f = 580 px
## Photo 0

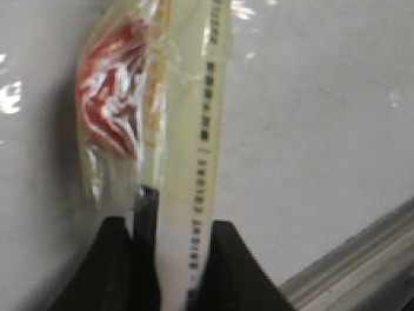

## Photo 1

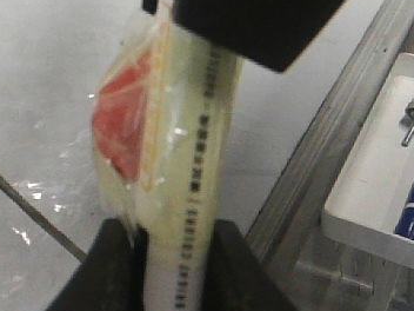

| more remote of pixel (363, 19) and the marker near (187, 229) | pixel (363, 19) |
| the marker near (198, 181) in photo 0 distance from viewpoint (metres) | 0.101 |
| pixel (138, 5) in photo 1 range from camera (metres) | 0.231 |
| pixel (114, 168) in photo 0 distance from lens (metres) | 0.115 |
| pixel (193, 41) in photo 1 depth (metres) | 0.091 |
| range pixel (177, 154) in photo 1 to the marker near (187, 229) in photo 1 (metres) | 0.012 |
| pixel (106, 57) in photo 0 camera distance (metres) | 0.111 |
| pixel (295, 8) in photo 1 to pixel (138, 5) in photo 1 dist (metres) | 0.170 |
